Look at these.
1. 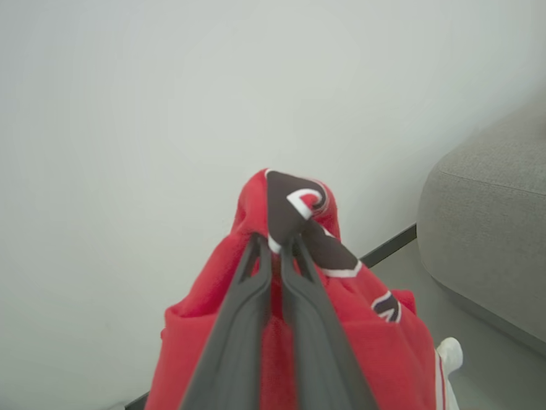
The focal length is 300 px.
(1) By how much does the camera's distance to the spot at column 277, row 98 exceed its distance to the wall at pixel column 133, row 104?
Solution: Roughly 0.092 m.
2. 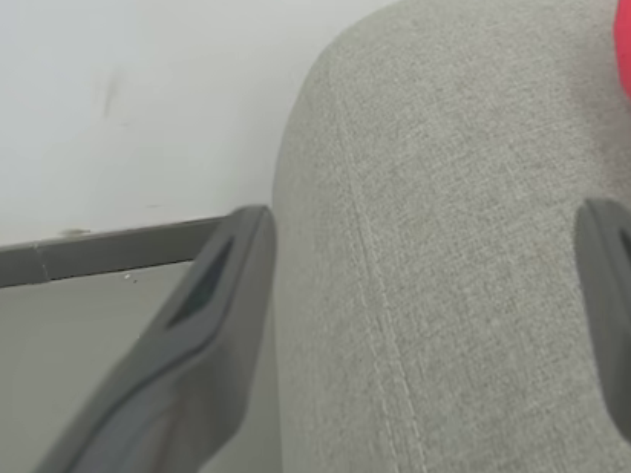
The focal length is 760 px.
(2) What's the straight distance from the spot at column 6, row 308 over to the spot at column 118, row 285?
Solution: Roughly 0.108 m.
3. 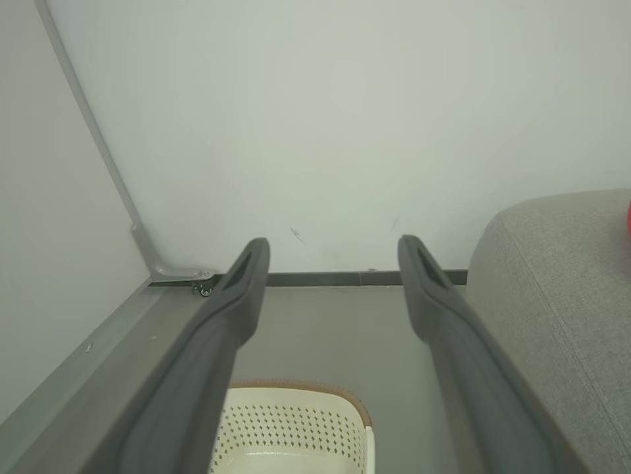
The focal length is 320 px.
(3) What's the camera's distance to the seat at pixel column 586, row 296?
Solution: Roughly 0.297 m.
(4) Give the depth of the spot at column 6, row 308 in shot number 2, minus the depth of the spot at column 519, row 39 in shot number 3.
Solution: 0.183 m.
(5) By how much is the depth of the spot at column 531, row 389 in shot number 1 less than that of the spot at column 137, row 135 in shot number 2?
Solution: 0.254 m.
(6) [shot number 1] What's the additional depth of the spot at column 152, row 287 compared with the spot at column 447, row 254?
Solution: Roughly 0.109 m.
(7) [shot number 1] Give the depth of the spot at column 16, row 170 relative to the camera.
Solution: Roughly 0.501 m.
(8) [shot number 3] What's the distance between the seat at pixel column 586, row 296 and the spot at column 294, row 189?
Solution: Roughly 0.652 m.
